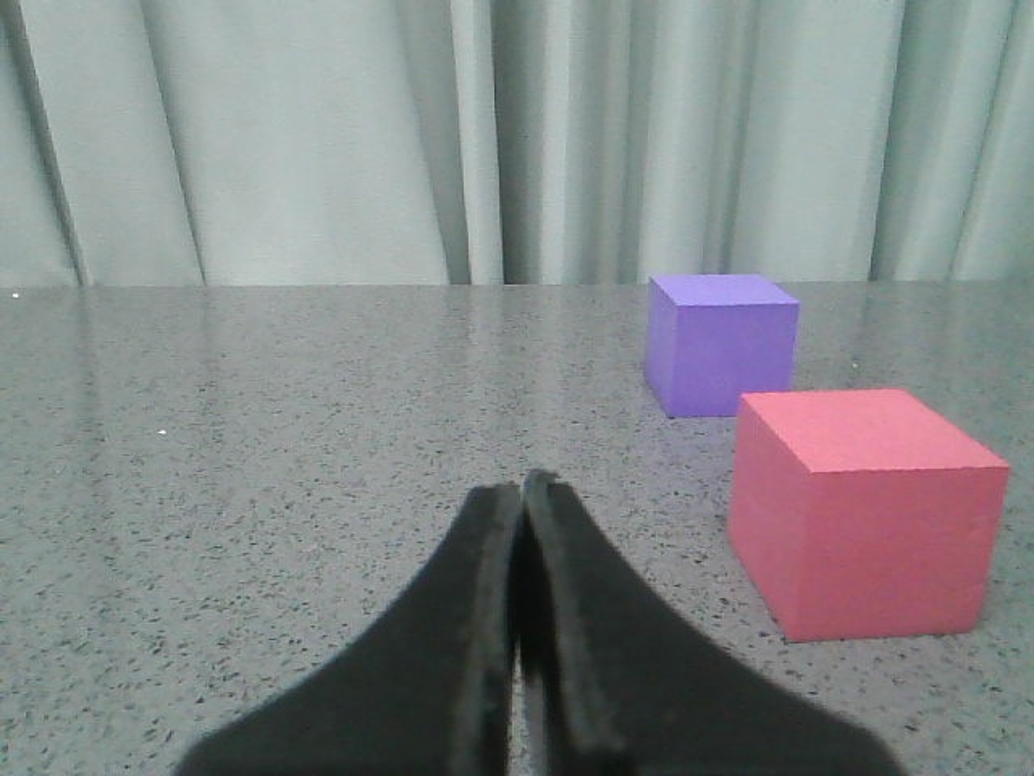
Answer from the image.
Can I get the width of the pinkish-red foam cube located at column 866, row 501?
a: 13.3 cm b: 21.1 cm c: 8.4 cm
c
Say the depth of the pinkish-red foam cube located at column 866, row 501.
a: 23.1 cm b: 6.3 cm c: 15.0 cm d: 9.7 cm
a
